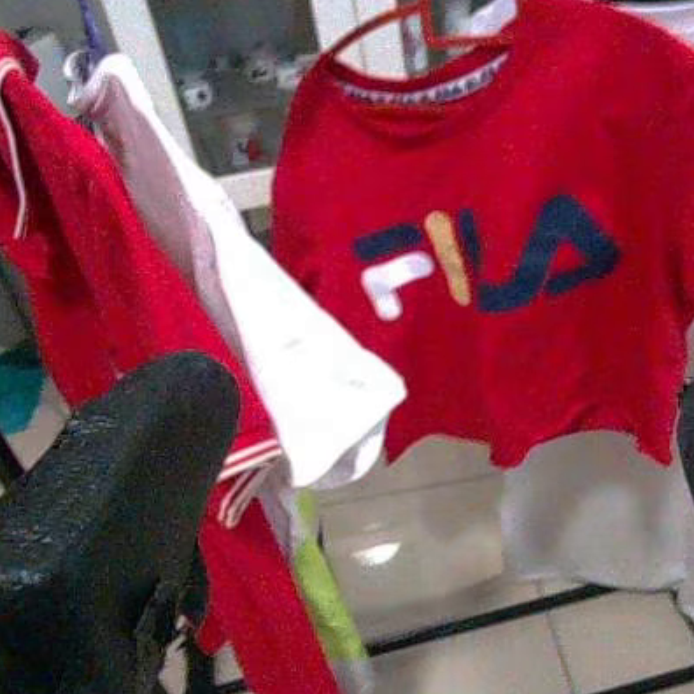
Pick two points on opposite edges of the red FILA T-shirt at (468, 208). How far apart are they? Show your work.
True size: about 36.3 cm
Endpoints: (292, 98), (686, 344)
Size in pixels = sqrt((686 - 292)^2 + (344 - 98)^2) = 464 px
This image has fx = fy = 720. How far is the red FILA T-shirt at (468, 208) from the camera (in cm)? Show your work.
Distance from the camera = focal length * true size / size in pixels = 720 * 36.3 / 464 = 56.3 cm
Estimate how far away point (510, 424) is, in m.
0.63
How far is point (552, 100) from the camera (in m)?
0.49
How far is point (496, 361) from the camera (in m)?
0.61
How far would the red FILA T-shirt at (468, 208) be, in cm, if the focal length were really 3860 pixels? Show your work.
Distance from the camera = focal length * true size / size in pixels = 3860 * 36.3 / 464 = 302.0 cm
